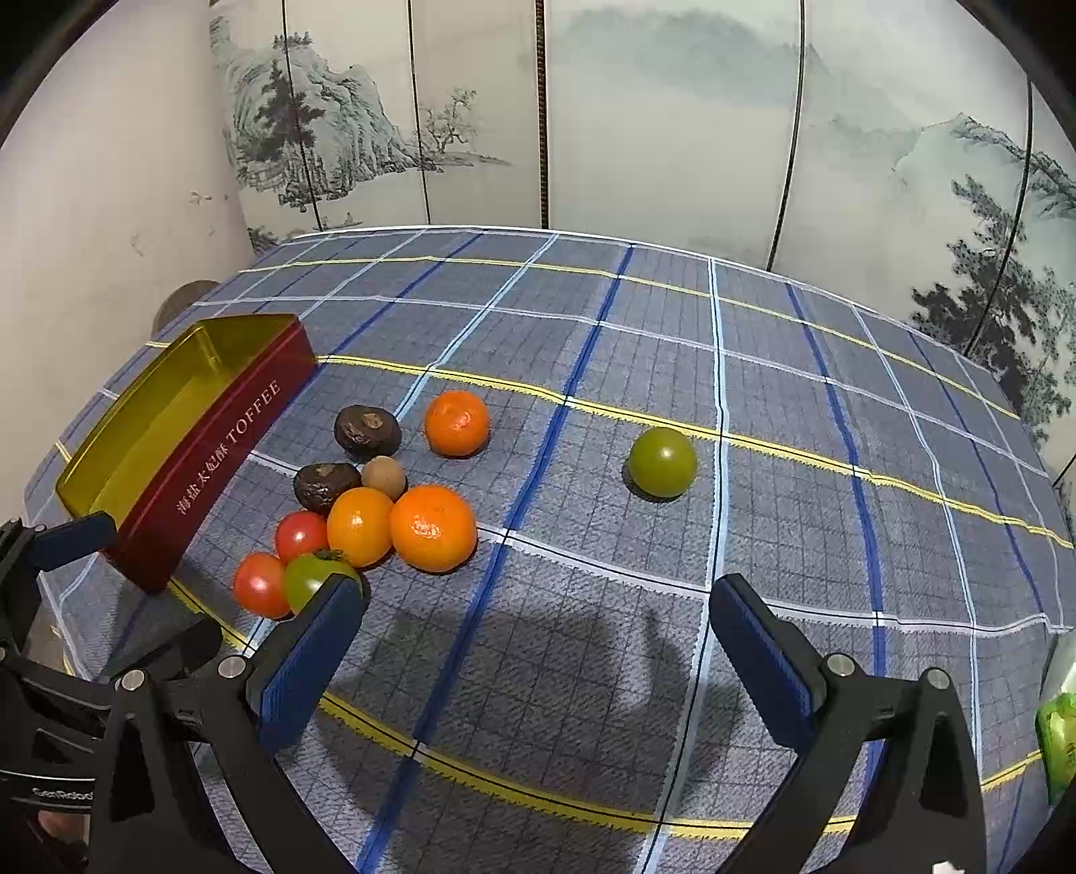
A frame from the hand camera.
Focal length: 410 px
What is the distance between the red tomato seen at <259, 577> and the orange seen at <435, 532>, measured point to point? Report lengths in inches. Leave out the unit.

3.5

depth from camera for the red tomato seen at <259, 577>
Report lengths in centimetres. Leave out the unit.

15.6

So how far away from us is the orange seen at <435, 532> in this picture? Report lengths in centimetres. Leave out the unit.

17.2

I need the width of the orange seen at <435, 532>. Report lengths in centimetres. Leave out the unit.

3.9

